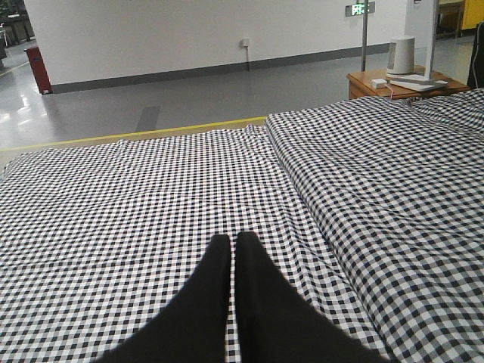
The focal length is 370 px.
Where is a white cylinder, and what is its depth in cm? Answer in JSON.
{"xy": [402, 45], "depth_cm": 179.7}
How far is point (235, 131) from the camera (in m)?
1.455
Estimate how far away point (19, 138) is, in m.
3.239
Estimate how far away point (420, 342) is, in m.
0.503
